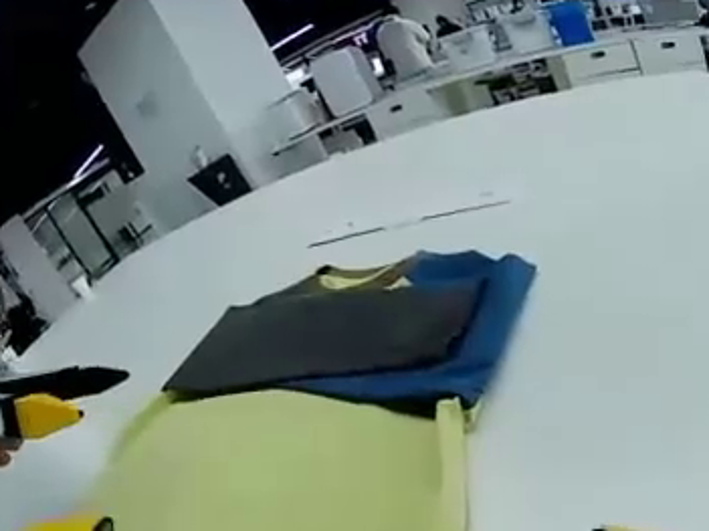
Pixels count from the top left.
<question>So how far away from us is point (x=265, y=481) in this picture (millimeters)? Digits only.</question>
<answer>239</answer>
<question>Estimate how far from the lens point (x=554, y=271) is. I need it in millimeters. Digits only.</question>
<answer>300</answer>
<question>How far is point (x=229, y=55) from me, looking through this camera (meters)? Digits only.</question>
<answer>2.921</answer>
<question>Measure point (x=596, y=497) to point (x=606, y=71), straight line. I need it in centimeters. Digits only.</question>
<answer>224.3</answer>
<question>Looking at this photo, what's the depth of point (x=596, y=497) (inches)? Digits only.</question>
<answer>5.6</answer>
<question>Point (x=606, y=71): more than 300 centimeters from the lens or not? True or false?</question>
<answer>false</answer>
